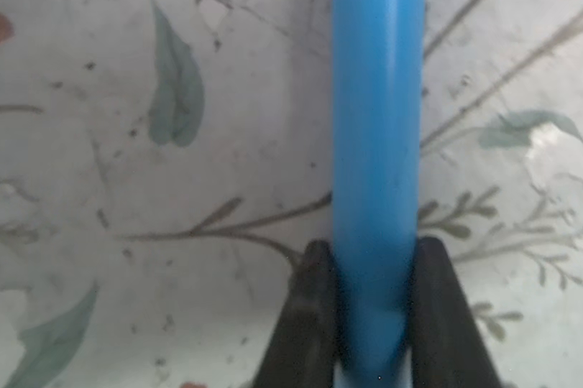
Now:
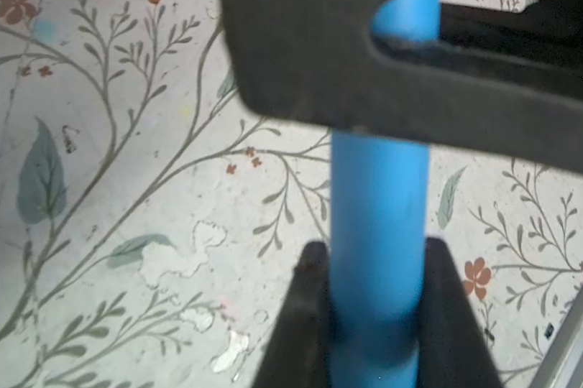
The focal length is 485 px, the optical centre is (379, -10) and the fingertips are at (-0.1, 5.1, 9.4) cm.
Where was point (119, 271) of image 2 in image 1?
[495, 154]
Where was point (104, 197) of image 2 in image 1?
[485, 33]
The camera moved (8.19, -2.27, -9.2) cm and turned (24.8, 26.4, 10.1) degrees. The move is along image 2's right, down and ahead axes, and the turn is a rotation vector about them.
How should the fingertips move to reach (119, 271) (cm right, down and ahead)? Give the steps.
Match in image 1: (495, 154)
Lens distortion: small
Corrected for the turn = (495, 154) rotated by (-24.8, -26.4, -10.1) degrees = (323, 434)
Shift in x = 323 - 119 = 204 px
Pixels from centre = 323 - 379 = -56 px
Depth = (focal length · move right - pixels from centre · move ahead) / shift = (485 · 8.19 - (-56) · (-9.2)) / 204 = (3972.15 - 515.2) / 204 = 3456.95 / 204 = 16.9 cm
Right of the camera ≈ -9.0 cm
Down from the camera ≈ 9.1 cm
From the fingertips = (right, down, depth) - fingertips = (-9.0, 9.1, 16.9) - (-0.1, 5.1, 9.4) = (-8.9, 4.0, 7.5) cm
Between the fingers? no
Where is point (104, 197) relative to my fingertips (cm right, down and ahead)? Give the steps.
Match in image 1: (485, 33)
Lens distortion: small
Corrected for the turn = (485, 33) rotated by (-24.8, -26.4, -10.1) degrees = (282, 270)
Shift in x = 282 - 104 = 178 px
Pixels from centre = 282 - 379 = -97 px
Depth = (focal length · move right - pixels from centre · move ahead) / shift = (485 · 8.19 - (-97) · (-9.2)) / 178 = (3972.15 - 892.4) / 178 = 3079.75 / 178 = 17.3 cm
Right of the camera ≈ -9.7 cm
Down from the camera ≈ 6.9 cm
From the fingertips = (right, down, depth) - fingertips = (-9.7, 6.9, 17.3) - (-0.1, 5.1, 9.4) = (-9.6, 1.8, 7.9) cm
Between the fingers? no
